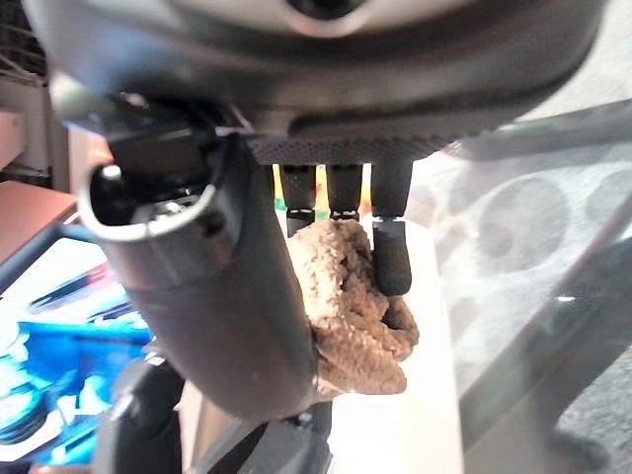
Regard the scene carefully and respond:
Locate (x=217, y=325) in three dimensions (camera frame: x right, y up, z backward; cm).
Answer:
(-2.1, -1.7, -6.3)

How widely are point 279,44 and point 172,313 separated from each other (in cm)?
5.1

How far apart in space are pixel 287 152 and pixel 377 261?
6.8cm

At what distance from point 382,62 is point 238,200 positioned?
0.03m

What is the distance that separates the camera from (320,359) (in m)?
0.10

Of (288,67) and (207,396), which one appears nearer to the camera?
(288,67)

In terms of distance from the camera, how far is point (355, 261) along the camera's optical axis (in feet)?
0.40

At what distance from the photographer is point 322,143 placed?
0.230 ft

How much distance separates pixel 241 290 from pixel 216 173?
0.02 metres

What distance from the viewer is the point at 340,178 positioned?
13.5 centimetres

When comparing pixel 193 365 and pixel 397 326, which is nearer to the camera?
pixel 193 365

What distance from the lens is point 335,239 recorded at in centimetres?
12.2

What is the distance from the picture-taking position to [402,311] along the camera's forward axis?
0.428 ft

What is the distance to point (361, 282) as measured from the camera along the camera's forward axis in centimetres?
11.6

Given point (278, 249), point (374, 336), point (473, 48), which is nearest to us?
point (473, 48)

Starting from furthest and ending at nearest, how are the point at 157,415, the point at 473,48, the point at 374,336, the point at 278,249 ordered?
1. the point at 157,415
2. the point at 374,336
3. the point at 278,249
4. the point at 473,48

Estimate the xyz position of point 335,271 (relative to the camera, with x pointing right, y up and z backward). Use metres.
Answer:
(0.007, -0.009, -0.107)

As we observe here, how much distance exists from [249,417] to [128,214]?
65 mm

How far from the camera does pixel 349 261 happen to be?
0.12 metres

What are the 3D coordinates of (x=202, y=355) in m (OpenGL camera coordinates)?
(-0.026, -0.025, -0.068)

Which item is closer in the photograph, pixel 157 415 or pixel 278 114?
pixel 278 114

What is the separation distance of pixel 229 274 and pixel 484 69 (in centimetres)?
5.5

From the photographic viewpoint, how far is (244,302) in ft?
0.21
